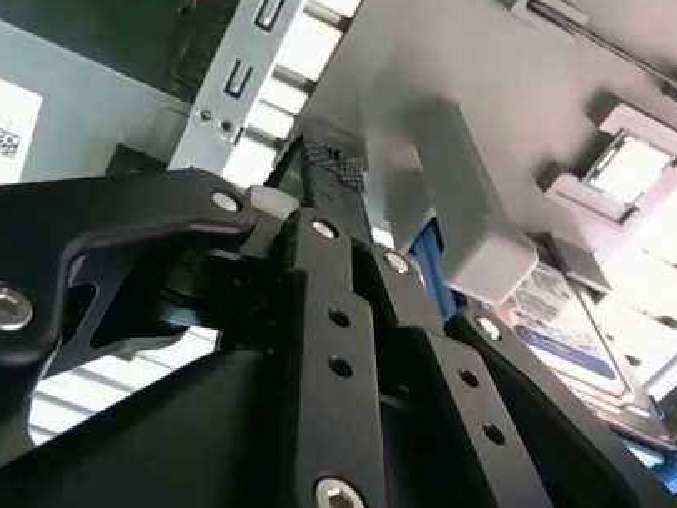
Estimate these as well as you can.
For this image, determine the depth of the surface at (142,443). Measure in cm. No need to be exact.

Roughly 7 cm

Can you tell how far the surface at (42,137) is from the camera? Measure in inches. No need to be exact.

Roughly 8 in

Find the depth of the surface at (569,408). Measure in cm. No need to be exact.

Roughly 11 cm

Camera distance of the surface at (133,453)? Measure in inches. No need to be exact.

Roughly 3 in

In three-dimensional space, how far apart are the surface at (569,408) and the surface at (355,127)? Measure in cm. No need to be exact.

Roughly 28 cm

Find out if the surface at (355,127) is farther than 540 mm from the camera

No

